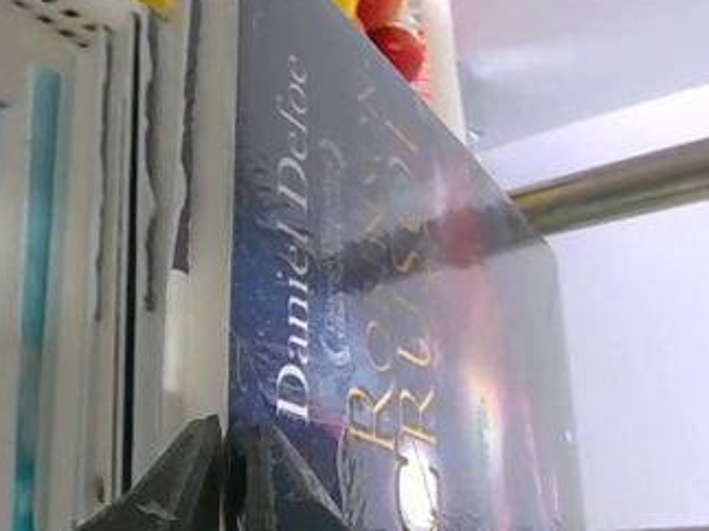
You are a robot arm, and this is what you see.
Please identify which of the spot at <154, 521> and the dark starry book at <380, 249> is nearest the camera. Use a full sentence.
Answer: Of the spot at <154, 521> and the dark starry book at <380, 249>, the one in front from the camera's view is the spot at <154, 521>.
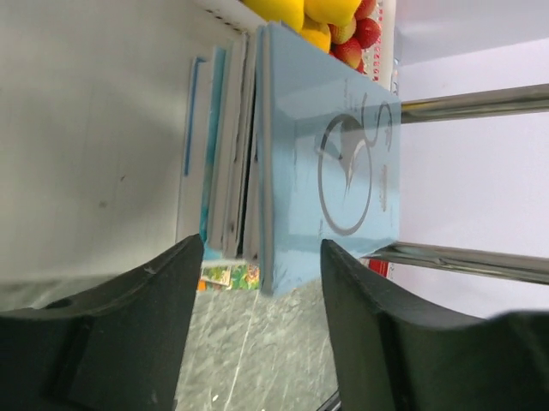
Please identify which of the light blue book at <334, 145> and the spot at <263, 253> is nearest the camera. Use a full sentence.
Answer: Of the light blue book at <334, 145> and the spot at <263, 253>, the one in front from the camera's view is the spot at <263, 253>.
